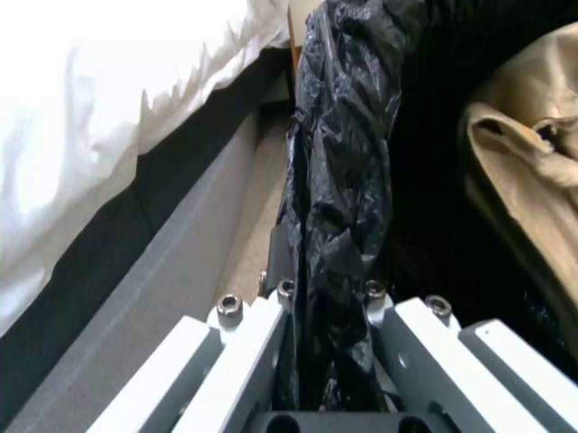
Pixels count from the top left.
<question>Depth-wise, the point at column 37, row 178 or the point at column 192, row 204: which comes first? Reply in plain English.</question>
<answer>Looks like the point at column 37, row 178.</answer>
<question>Distance of the point at column 200, row 356 from camera < 4cm?</question>
<answer>no</answer>
<question>I want to know how far the point at column 49, row 240 is from the camera. (in centimeters) Reply in plain English.</question>
<answer>It's about 34.1cm away.</answer>
<question>Is it the case that the point at column 167, row 261 lies farther from the camera than the point at column 264, row 79?</question>
<answer>no</answer>
<question>Depth to the point at column 49, row 34, please. (in centimeters) Reply in plain English.</question>
<answer>Roughly 32.5cm.</answer>
<question>The point at column 264, row 79 from the point at column 192, row 204, distance (centimeters)? Reply in plain English.</question>
<answer>The distance is about 52.4cm.</answer>
